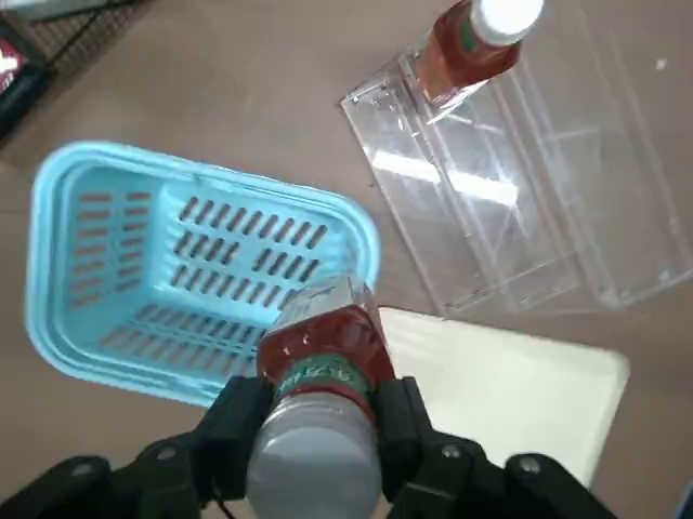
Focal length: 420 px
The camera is 556 mm above the work surface.
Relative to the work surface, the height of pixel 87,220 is 130 mm.
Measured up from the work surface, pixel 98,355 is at 161 mm.
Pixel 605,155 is 0 mm above the work surface.
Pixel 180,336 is 90 mm above the work surface.
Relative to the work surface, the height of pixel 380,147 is 0 mm.
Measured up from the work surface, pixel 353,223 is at 177 mm.
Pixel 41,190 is 179 mm above the work surface.
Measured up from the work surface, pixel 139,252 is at 34 mm.
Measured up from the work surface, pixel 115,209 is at 90 mm.
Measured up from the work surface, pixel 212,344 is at 93 mm.
